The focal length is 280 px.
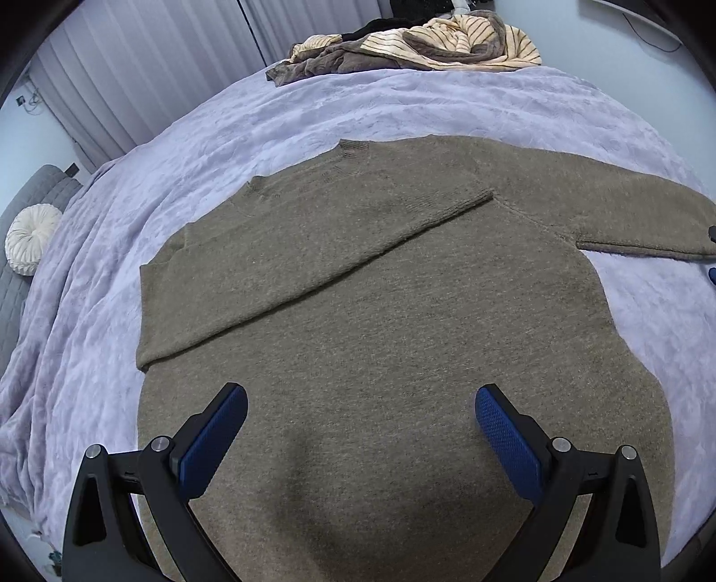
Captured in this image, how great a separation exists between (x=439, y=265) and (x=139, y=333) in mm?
344

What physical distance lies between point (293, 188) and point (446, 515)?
0.324m

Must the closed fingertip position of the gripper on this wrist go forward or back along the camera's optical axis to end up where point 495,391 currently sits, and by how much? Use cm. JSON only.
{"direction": "back", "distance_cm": 3.1}

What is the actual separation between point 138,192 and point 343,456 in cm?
83.0

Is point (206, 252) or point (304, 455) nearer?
point (304, 455)

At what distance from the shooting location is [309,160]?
305mm

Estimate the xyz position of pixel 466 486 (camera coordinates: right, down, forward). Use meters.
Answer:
(0.054, 0.093, 0.113)

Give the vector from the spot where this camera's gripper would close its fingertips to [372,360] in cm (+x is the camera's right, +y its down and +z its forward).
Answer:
(0.7, -0.1, 3.7)

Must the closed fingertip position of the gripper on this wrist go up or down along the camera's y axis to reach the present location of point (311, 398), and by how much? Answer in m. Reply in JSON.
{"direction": "down", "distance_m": 0.023}

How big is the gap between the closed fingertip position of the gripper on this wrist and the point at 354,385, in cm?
3.3

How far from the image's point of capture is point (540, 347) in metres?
0.141

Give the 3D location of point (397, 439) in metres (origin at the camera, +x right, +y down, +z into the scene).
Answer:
(0.020, 0.072, 0.137)

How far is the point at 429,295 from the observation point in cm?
18.1

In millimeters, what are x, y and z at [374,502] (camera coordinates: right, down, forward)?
(7, 104, 119)

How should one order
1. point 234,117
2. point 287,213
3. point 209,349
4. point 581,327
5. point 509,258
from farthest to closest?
point 234,117, point 287,213, point 209,349, point 509,258, point 581,327

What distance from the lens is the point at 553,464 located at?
56 millimetres

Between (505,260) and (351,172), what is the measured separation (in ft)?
0.603

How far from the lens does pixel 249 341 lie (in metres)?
0.203

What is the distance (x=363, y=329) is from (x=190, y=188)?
1.319 feet

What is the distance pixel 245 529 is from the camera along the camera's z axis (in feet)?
0.406

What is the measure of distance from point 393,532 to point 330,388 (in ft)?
0.309

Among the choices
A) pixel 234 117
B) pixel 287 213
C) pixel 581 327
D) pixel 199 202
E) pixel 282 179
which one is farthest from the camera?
pixel 234 117

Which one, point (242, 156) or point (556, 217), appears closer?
point (556, 217)

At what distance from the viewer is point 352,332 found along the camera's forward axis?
0.182 m

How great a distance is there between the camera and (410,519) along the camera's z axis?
11.0 centimetres

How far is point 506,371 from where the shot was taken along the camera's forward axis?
0.141 meters

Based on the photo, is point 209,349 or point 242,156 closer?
point 209,349
